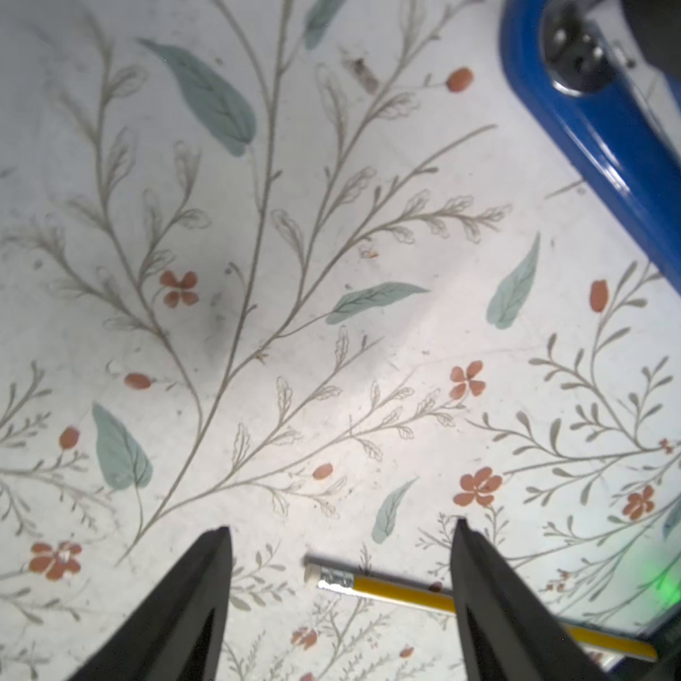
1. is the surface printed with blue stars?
no, it's printed with leaves and flowers.
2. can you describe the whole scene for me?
the camera looks down on a pale surface covered in printed stems, green leaves and reddish flowers. two dark gripper fingers poke in from the bottom edge, with a yellow pencil lying behind them. a shiny blue object with a metal part is partly visible at the top right, and there's a green glow near the lower right edge.
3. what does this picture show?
it's a close view from a gripper camera of a white surface with a leaf and flower pattern, with a pencil near the bottom and part of a blue object in the top right corner.
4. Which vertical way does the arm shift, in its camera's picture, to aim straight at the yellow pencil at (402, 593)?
Down.
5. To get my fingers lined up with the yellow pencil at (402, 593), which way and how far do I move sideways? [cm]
2.3 centimeters right.
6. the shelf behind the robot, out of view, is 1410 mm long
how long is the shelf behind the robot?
1410 mm
